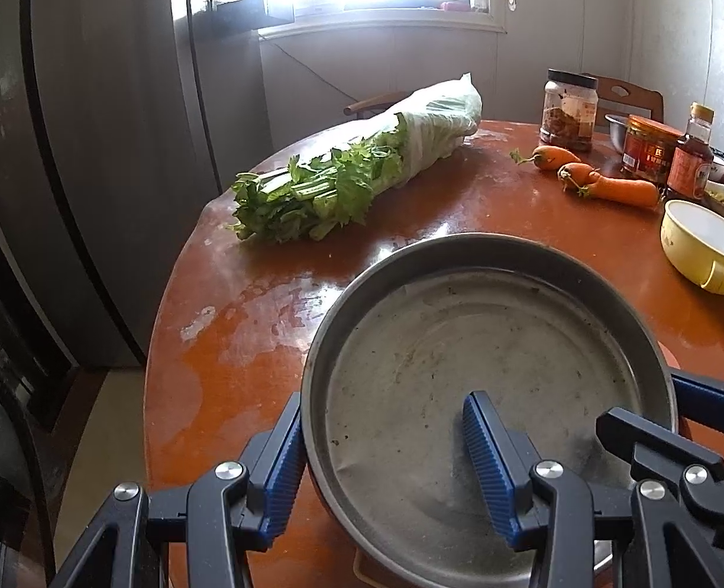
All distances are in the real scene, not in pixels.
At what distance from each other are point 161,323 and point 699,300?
1.377ft

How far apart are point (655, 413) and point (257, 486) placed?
5.59 inches

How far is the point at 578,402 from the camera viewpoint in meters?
0.123

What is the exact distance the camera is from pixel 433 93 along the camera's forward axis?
46.0 centimetres

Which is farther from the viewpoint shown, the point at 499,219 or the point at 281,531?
the point at 499,219

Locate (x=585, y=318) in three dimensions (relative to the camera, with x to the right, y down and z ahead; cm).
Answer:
(9.9, 1.0, 13.9)

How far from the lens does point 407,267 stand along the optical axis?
14.9 cm

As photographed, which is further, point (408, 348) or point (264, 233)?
point (264, 233)

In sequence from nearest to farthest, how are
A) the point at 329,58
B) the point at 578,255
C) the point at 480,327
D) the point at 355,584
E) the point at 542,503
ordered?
the point at 542,503 → the point at 355,584 → the point at 480,327 → the point at 578,255 → the point at 329,58

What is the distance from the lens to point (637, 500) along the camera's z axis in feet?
0.178

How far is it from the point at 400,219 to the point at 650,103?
1.419 meters

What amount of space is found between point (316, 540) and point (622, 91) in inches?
62.49

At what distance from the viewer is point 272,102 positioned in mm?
1211

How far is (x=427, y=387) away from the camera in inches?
5.23

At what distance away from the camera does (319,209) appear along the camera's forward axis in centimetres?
26.7

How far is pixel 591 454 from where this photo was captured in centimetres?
10.9

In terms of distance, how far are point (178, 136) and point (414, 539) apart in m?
0.830

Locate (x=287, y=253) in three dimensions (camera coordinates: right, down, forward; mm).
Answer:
(-60, -32, 286)

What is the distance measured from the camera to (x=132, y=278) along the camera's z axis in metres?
0.911

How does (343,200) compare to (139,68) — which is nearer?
(343,200)

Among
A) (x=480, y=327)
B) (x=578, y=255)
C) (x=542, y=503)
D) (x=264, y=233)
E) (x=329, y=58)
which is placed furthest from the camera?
(x=329, y=58)

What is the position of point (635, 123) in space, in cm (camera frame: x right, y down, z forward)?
(38.9, -25.6, 37.3)

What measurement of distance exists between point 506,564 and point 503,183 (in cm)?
38.4
